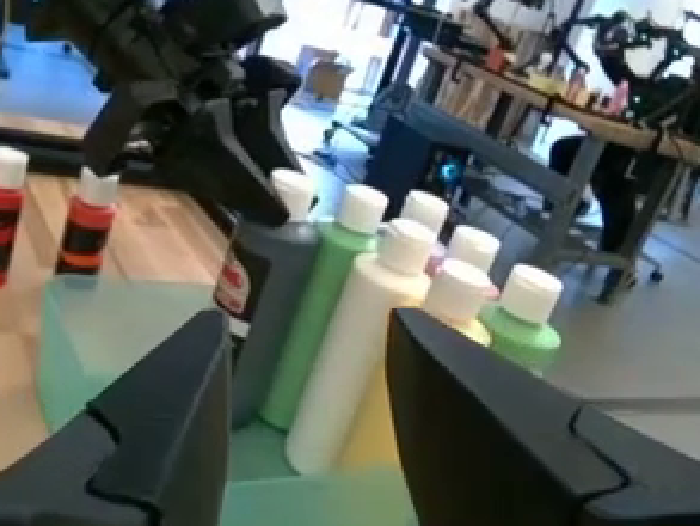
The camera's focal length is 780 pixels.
Question: What is the direct line distance between the surface at [600, 192] and the surface at [328, 92]?
A. 1.08 m
B. 2.21 m
Answer: B

Question: Could you check if the surface at [631, 135] is closer to the camera than 7.3 m?
A. Yes
B. No
Answer: A

Question: Check whether the surface at [84, 108] lies at a greater depth than the surface at [328, 92].
A. No
B. Yes
Answer: A

Question: Can you estimate how far the surface at [655, 357] is from the surface at [84, 108]?
A. 2.76 m
B. 4.05 m
Answer: A

Question: Tell me the distance from the camera to the surface at [655, 357].
A. 1.57 m
B. 3.38 m
Answer: B

Question: Report the depth value at the surface at [600, 192].
A. 7.85 m
B. 16.94 m
C. 36.55 m
D. 3.64 m
Answer: D

